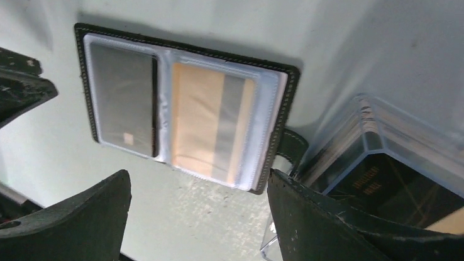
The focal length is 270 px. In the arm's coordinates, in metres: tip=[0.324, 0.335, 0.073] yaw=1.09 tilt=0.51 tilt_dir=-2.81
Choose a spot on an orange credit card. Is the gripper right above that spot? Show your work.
Orange credit card: pixel (202, 123)
Where the gripper would land: (226, 134)
Offset right in the image ≈ -0.017 m
Offset up in the image ≈ 0.005 m
Image right, in the arm's axes = (cos(yaw), sin(yaw)) = (cos(1.09), sin(1.09)) = (0.462, 0.887)
Image up, in the arm's axes = (-sin(yaw), cos(yaw)) = (-0.887, 0.462)
Move = offset right × image right + offset up × image up = -0.017 × (0.462, 0.887) + 0.005 × (-0.887, 0.462) = (-0.012, -0.013) m
Goal = tip + move = (0.324, 0.335) + (-0.012, -0.013) = (0.312, 0.322) m
Distance to move = √((-0.012)² + (-0.013)²) = 0.018 m
Lined up (within 0.02 m)? 0.018 < 0.02, so yes
